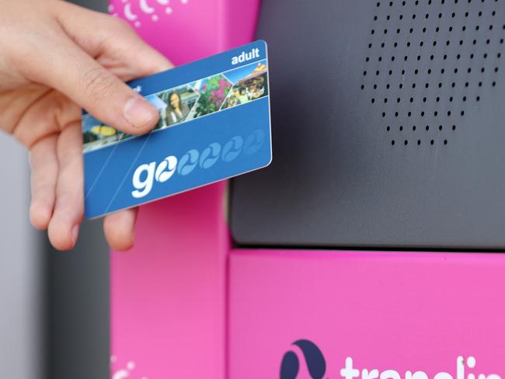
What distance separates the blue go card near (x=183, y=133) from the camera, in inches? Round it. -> Around 17 inches.
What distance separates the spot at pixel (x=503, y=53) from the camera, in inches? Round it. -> Around 17 inches.
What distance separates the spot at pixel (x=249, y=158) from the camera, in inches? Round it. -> Around 16 inches.
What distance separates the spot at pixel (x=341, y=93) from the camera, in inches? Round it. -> Around 18 inches.
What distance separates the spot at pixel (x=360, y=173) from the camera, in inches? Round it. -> Around 17 inches.
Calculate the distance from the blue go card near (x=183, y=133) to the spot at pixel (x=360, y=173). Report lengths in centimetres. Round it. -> roughly 8 centimetres
